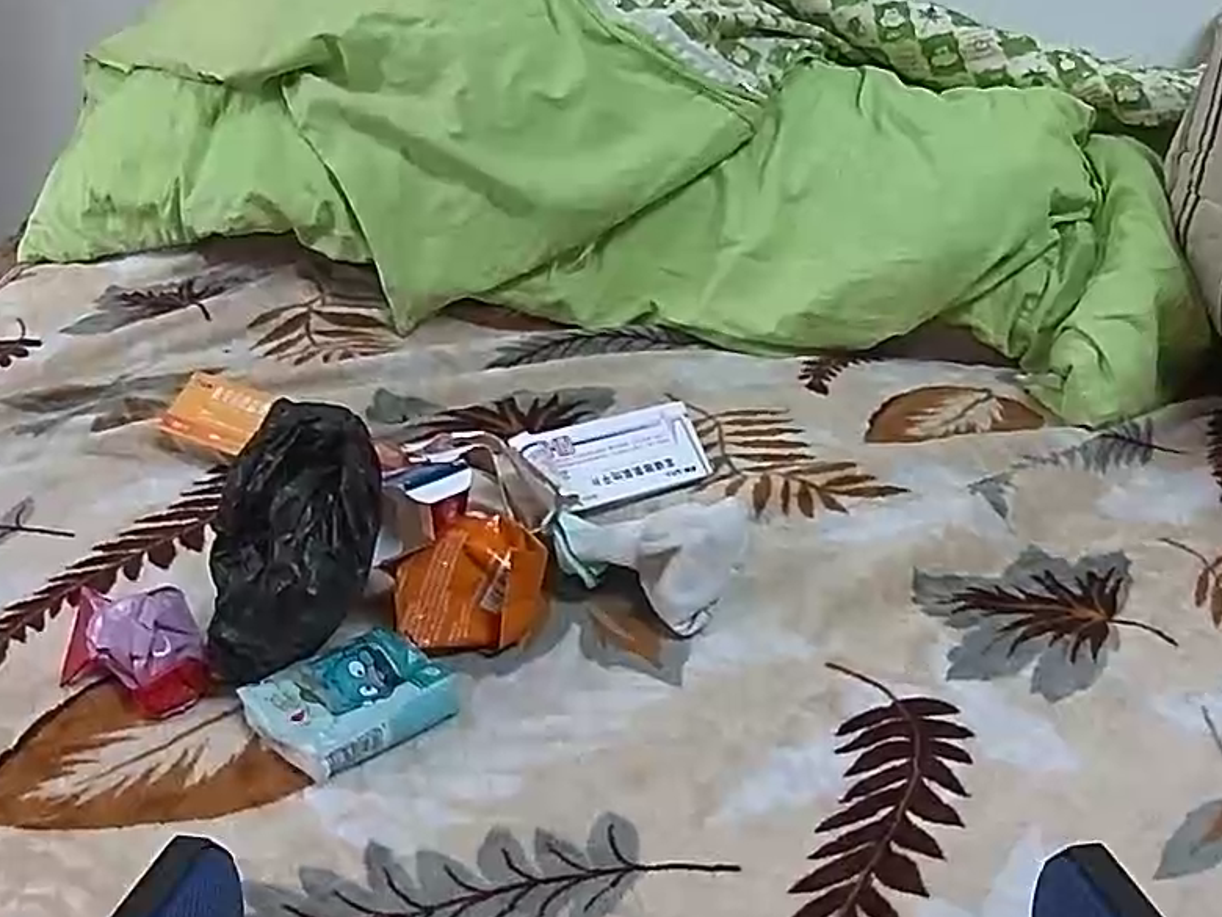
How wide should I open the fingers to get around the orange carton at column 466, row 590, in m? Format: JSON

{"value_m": 0.063}

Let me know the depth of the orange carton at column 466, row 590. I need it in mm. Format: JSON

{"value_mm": 411}

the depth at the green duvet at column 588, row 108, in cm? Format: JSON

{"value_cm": 72.1}

